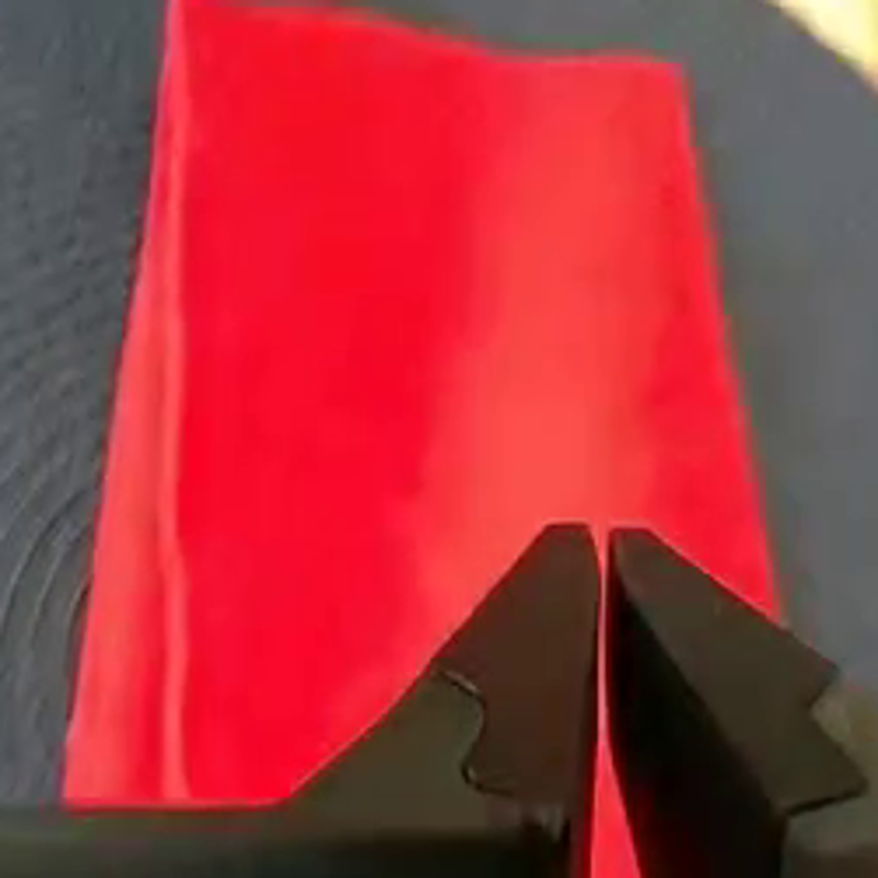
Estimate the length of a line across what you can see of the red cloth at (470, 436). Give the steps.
Real span ≈ 12.2 cm
Endpoints: (121, 388), (751, 475)
Span in pixels = √((751 − 121)² + (475 − 388)²) = 636 px
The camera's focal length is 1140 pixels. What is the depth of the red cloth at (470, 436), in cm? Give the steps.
Distance = focal length × real span / span in pixels = 1140 × 12.2 / 636 = 21.9 cm
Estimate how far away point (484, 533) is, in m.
0.208
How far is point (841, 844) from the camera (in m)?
0.053
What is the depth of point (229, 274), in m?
0.211
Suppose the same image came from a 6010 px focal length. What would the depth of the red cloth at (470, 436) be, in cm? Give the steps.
Distance = focal length × real span / span in pixels = 6010 × 12.2 / 636 = 115.3 cm
